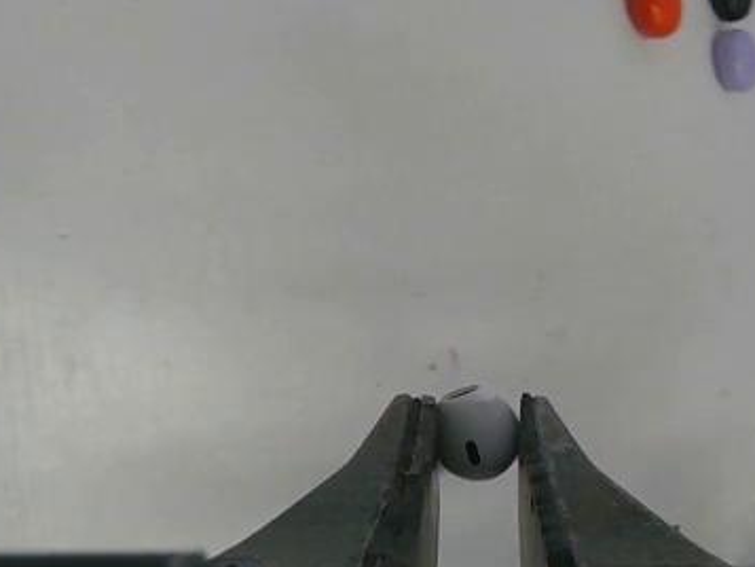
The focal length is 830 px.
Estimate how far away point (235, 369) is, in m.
0.339
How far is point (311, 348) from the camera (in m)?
0.366
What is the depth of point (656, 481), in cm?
56.2
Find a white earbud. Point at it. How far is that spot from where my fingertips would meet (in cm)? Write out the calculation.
Where the fingertips would meet: at (479, 411), depth ≈ 14.9 cm
White earbud: at (481, 428), depth ≈ 13.8 cm
Forward = object depth − fingertip depth = 13.8 − 14.9 = -1.1 cm
Right of the fingertips ≈ 0.0 cm
Down from the fingertips ≈ 0.1 cm
Total distance = √(forward² + right² + down²) = √((-1.1)² + 0.0² + 0.1²) = 1.1 cm
